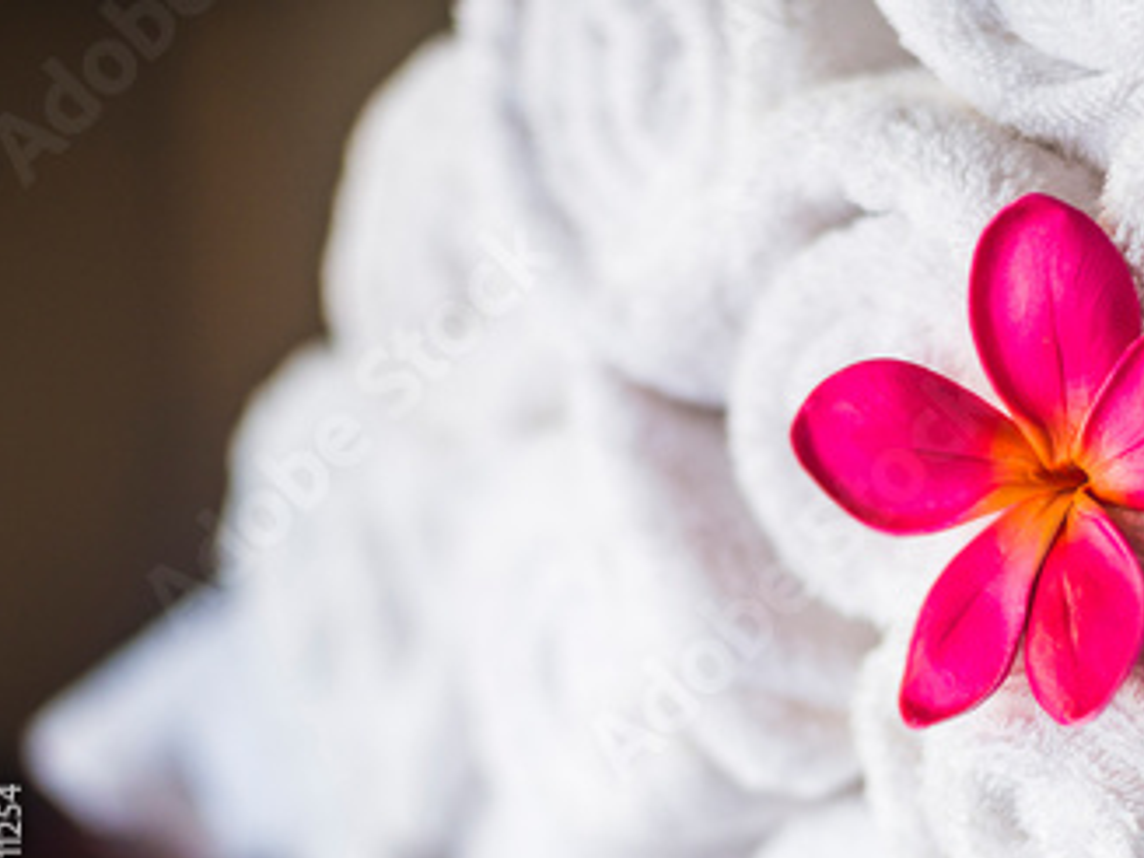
<question>Is the gap between the camera and the pink flower smaller than 15 cm?</question>
<answer>No.</answer>
<question>Is the gap between the camera and the flower petal at (1051, 316) smaller than 20 cm?</question>
<answer>No.</answer>
<question>Is the gap between the camera and the point at (1051, 386) smaller than 20 cm?</question>
<answer>No.</answer>
<question>Is the gap between the camera and the point at (1093, 124) smaller than 10 cm?</question>
<answer>No.</answer>
<question>Is the gap between the camera and the point at (942, 295) smaller than 20 cm?</question>
<answer>No.</answer>
